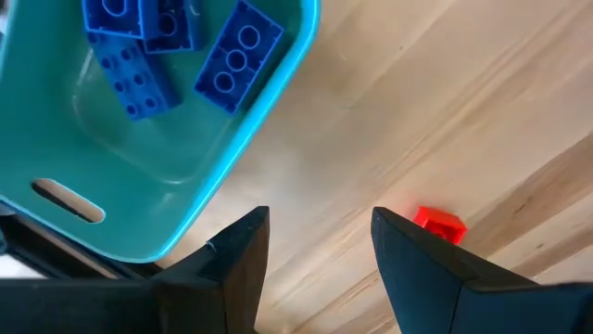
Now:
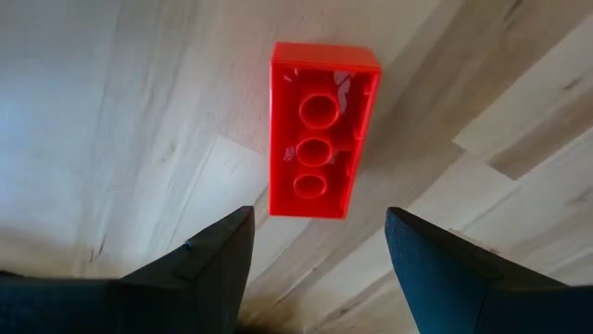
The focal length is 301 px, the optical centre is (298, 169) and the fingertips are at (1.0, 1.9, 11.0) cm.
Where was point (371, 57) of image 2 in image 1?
[461, 222]
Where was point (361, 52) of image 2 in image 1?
[459, 217]
